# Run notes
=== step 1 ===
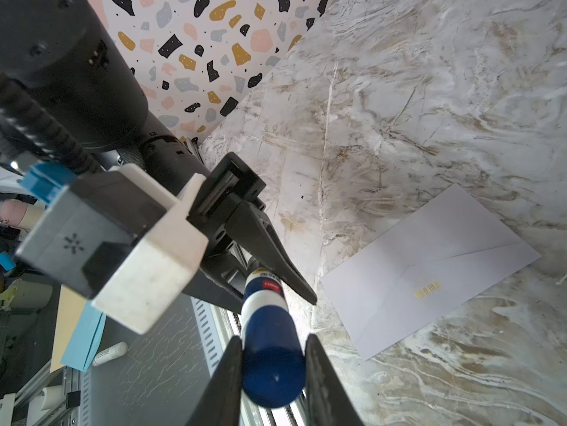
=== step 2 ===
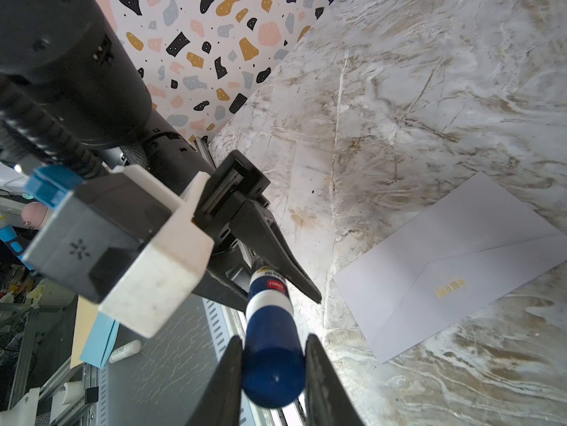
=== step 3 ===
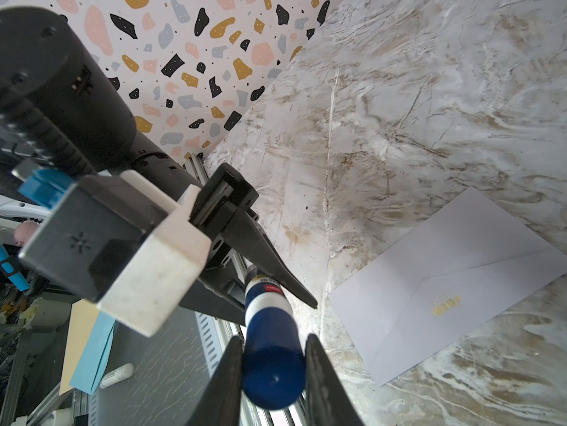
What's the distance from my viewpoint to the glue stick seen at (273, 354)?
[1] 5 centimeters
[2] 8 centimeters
2
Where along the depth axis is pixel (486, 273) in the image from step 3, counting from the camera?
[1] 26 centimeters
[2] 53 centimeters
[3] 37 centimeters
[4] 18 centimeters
1
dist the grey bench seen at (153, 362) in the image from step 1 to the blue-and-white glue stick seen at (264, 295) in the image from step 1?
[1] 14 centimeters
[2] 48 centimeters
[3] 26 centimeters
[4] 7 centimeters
2
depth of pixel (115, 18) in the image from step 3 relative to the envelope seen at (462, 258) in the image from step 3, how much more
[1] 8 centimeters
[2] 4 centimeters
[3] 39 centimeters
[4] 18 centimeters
4
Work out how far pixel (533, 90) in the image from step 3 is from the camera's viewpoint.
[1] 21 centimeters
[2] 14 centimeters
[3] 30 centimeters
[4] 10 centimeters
3
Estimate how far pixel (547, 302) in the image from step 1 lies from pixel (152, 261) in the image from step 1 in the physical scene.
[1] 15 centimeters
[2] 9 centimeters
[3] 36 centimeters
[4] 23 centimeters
3
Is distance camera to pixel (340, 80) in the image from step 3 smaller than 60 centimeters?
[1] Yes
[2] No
1
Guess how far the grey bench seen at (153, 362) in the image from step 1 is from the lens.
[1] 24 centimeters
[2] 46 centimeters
2
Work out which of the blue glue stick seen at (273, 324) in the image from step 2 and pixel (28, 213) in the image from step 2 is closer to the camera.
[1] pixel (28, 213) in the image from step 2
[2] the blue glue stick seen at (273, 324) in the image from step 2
2
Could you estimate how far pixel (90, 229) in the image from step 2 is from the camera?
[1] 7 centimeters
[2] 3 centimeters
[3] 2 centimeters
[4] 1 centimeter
1
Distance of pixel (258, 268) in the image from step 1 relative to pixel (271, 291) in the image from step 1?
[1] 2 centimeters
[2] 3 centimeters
2
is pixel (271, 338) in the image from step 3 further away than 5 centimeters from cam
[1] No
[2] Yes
2
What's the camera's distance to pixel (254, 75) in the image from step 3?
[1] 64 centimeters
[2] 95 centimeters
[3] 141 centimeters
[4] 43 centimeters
1
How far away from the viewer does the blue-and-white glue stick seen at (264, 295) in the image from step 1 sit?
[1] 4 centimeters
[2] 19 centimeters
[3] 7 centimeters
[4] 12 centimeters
4
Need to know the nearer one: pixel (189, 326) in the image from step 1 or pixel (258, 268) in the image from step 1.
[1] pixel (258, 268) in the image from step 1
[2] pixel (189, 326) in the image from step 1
1
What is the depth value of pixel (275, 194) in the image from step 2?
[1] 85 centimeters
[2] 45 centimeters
2
